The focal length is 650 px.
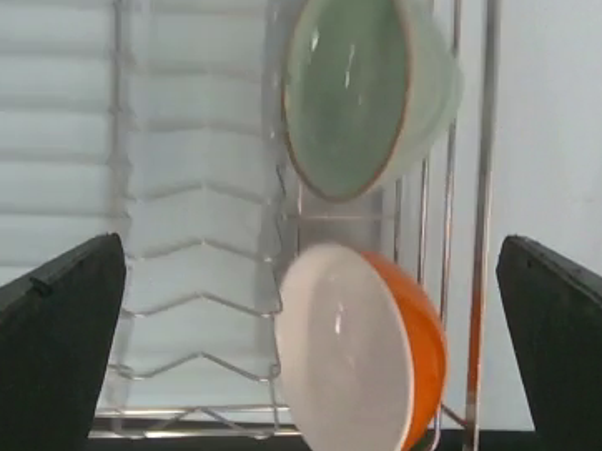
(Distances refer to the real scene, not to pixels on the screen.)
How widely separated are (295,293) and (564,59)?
0.25 m

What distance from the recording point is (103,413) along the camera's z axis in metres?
0.43

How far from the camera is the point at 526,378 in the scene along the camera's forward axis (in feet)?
0.45

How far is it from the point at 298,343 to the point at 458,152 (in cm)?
16.6

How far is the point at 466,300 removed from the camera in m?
0.45

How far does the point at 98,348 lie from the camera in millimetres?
138

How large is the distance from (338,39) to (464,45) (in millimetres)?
104

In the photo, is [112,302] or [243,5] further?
[243,5]

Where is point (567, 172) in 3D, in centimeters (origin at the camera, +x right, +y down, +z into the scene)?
(18.6, -3.7, 44.7)

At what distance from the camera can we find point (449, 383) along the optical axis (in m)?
0.45

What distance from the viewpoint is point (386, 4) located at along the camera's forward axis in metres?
0.34

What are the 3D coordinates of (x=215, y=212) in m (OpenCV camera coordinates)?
(-0.055, -0.009, 0.421)

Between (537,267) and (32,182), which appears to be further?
(32,182)

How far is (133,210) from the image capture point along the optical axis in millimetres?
416

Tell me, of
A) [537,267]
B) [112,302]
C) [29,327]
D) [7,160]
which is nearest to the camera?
[29,327]

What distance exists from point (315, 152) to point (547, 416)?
273mm

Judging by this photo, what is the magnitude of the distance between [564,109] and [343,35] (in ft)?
0.57

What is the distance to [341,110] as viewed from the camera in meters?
0.37

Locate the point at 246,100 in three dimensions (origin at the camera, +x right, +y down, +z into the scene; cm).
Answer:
(-3.5, -8.1, 41.7)

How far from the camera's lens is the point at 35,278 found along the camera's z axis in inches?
4.61

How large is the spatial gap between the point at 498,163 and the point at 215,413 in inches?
9.90

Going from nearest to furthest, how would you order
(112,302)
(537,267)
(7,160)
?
(537,267), (112,302), (7,160)

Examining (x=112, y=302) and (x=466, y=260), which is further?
(x=466, y=260)
